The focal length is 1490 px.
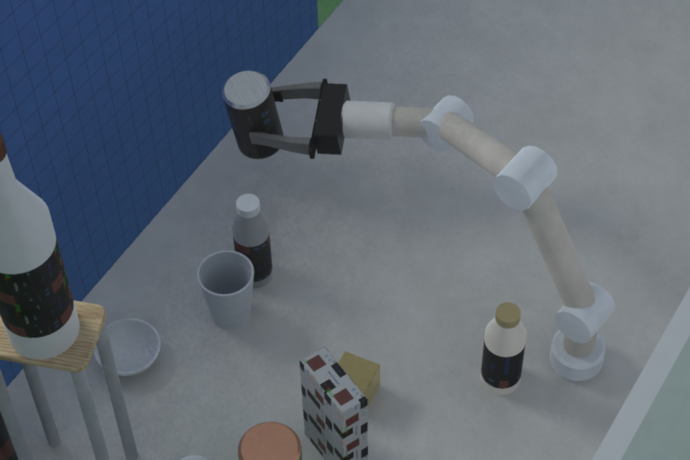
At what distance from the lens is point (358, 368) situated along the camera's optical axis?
6.125ft

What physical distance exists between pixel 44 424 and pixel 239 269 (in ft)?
1.058

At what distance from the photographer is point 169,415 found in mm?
1886

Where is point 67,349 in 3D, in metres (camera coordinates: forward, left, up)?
(1.573, 0.294, -0.127)

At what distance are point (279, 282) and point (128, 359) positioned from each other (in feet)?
0.758

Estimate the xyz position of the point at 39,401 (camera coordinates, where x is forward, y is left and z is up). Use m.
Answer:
(1.775, 0.364, -0.204)

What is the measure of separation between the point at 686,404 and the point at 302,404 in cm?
55.7

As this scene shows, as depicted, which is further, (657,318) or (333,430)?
(657,318)

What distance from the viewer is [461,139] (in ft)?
6.186

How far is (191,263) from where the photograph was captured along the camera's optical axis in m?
2.036

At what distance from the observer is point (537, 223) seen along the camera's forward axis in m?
1.753

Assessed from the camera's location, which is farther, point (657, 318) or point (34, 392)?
point (657, 318)

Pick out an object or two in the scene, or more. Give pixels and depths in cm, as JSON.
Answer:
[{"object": "bottle", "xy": [503, 351], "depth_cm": 181.9}, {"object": "cup", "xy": [227, 280], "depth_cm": 196.8}]

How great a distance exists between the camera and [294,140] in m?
1.992

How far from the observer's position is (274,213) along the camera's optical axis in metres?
2.088

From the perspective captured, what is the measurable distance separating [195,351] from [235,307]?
0.282 ft

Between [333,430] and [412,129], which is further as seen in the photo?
[412,129]

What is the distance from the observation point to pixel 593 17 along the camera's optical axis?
232.3 cm
